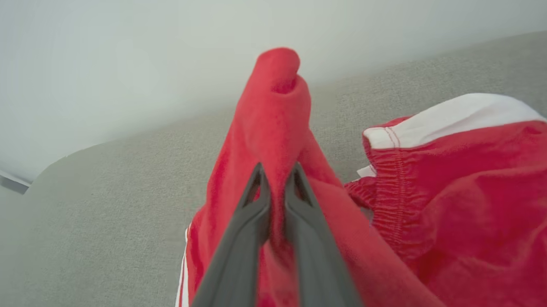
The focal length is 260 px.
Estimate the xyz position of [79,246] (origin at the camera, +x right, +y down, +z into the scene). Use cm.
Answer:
(-24.2, 11.7, 31.7)

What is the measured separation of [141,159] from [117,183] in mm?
46

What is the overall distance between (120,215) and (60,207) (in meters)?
0.152

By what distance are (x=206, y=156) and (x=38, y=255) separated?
0.933ft

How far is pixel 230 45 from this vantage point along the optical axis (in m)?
0.430

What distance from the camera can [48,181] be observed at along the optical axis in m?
0.444

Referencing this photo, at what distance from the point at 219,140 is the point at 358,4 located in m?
0.267

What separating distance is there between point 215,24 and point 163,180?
25.7 cm

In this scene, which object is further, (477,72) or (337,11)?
(337,11)

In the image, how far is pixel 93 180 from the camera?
1.251ft

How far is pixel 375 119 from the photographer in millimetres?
244

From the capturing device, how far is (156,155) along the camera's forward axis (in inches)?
13.70

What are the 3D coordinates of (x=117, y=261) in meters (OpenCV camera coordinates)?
(-0.170, 0.118, 0.279)

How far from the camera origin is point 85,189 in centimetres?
37.7

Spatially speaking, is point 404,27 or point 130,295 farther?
point 404,27

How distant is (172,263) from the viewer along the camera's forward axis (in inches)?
9.82

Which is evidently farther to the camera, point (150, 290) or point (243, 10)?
point (243, 10)

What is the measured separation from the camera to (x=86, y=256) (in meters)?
0.303

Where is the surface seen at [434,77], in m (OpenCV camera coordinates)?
(0.159, -0.076, 0.256)

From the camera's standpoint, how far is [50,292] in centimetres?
30.0

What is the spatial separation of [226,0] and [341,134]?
276mm
